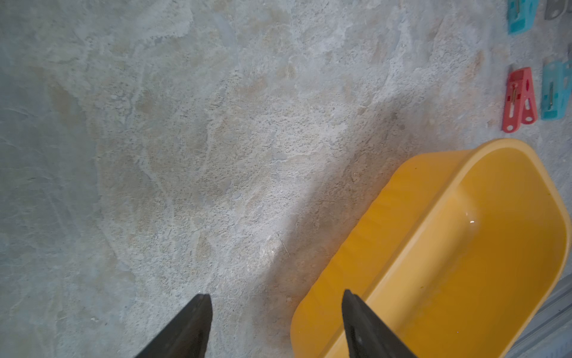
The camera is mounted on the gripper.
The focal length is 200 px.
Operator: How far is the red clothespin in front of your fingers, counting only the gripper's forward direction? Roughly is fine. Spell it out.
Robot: one hundred fifty-seven millimetres
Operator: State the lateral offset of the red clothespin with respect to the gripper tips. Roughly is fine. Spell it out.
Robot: two hundred forty-five millimetres right
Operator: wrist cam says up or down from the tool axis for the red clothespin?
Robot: up
